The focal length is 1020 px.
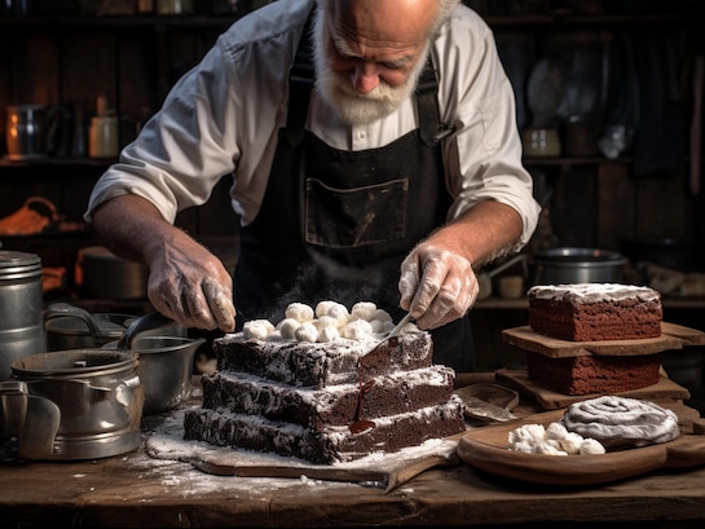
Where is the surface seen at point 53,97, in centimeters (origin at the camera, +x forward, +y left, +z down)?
(718, 212, -118)

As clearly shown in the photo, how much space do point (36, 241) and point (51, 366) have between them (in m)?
4.05

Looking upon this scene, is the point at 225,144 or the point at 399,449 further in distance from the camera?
the point at 225,144

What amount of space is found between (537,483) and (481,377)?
1101 millimetres

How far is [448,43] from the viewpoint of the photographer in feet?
11.9

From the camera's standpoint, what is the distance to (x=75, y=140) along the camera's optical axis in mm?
6930

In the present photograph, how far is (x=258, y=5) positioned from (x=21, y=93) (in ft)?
6.12

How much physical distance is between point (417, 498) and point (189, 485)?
529 millimetres

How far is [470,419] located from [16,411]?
1233mm

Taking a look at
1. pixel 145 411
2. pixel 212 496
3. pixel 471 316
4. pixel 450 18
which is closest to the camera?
pixel 212 496

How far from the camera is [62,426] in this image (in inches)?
98.0

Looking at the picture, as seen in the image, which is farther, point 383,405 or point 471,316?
point 471,316

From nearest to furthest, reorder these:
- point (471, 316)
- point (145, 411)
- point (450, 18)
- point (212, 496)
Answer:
point (212, 496), point (145, 411), point (450, 18), point (471, 316)

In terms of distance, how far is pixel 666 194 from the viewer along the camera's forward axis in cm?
721

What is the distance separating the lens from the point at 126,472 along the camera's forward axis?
2.44 m

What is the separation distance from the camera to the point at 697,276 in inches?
251

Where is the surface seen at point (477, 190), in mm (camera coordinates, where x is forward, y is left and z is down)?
(3553, -438, -257)

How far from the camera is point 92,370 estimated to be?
8.10ft

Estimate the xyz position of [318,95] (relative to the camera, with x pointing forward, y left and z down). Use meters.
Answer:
(3.48, 0.12, -0.58)

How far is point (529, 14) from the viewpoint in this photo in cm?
677

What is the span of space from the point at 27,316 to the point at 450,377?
1.17 metres

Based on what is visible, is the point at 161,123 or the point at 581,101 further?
the point at 581,101

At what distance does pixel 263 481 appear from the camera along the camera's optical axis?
2.38 metres
